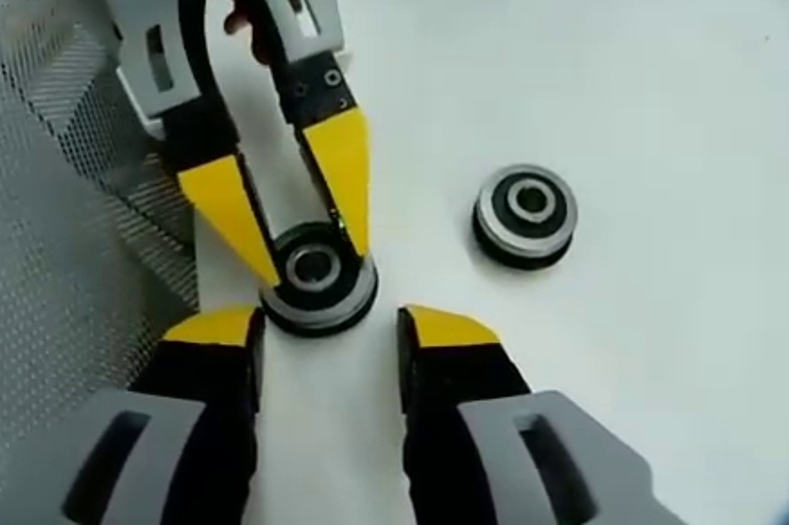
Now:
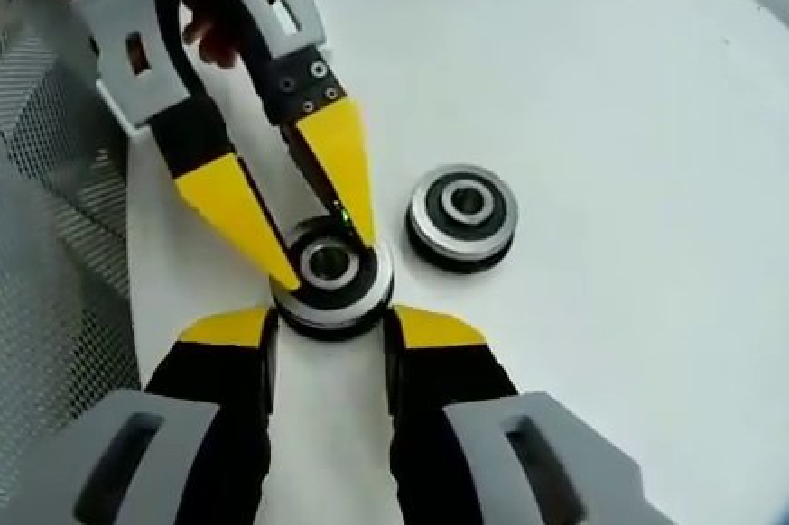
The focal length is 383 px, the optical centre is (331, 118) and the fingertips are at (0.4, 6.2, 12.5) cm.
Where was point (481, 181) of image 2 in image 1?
[543, 181]
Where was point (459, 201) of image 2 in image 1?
[524, 199]
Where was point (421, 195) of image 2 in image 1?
[488, 194]
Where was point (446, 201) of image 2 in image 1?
[512, 199]
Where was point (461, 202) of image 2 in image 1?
[525, 201]
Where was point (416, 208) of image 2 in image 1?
[483, 206]
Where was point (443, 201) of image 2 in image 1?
[509, 199]
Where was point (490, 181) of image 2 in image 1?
[551, 181]
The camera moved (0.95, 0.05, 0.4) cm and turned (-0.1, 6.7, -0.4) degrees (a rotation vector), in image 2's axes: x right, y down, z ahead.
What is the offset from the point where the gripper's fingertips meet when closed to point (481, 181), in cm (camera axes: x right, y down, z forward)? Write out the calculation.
Same point in image 1: (543, 181)
Lens distortion: too large to triangulate
Depth ≈ 13.9 cm
Right of the camera ≈ 5.8 cm
Down from the camera ≈ 2.4 cm
From the fingertips = (right, down, depth) − fingertips = (5.8, 2.4, 13.9) − (0.4, 6.2, 12.5) = (5.4, -3.8, 1.4) cm
Is that point where the fingertips would close? no
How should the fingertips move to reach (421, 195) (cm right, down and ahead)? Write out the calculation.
Same point in image 1: (488, 194)
Lens distortion: too large to triangulate
Depth ≈ 13.8 cm
Right of the camera ≈ 3.4 cm
Down from the camera ≈ 2.9 cm
From the fingertips = (right, down, depth) − fingertips = (3.4, 2.9, 13.8) − (0.4, 6.2, 12.5) = (3.0, -3.3, 1.3) cm
Is that point where the fingertips would close? no
